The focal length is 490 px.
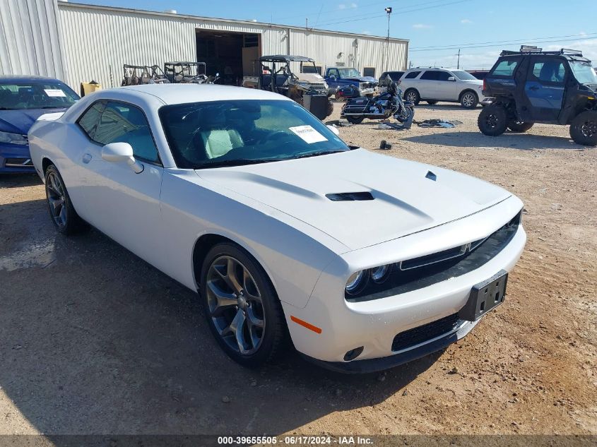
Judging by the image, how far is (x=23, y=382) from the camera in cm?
269

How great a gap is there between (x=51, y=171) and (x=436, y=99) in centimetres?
1947

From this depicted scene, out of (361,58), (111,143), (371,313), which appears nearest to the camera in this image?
(371,313)

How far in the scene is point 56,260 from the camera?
4.29 m

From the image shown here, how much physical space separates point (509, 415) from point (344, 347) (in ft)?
3.15

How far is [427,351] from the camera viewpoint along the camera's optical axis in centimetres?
249

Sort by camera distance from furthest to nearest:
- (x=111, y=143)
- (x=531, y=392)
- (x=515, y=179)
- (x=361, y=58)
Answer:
(x=361, y=58)
(x=515, y=179)
(x=111, y=143)
(x=531, y=392)

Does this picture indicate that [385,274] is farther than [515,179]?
No

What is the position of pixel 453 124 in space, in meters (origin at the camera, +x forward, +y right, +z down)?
(14.41, 4.59, -2.93)

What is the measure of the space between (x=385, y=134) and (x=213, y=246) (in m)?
10.7

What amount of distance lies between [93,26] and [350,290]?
25.8m

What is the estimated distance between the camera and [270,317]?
2465 mm

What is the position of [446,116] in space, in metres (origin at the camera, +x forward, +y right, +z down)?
(17.50, 5.32, -3.87)

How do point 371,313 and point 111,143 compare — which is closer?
point 371,313

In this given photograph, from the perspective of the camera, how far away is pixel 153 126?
11.0 ft

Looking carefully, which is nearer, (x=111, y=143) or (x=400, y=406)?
(x=400, y=406)

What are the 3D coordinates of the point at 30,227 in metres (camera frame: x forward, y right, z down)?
(5.12, -2.82, 0.04)

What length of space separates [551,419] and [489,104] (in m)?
11.3

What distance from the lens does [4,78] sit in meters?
7.78

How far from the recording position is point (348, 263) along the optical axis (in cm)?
212

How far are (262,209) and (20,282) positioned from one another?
2502 millimetres

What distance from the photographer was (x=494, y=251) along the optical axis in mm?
2812

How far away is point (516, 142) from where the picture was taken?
1144cm
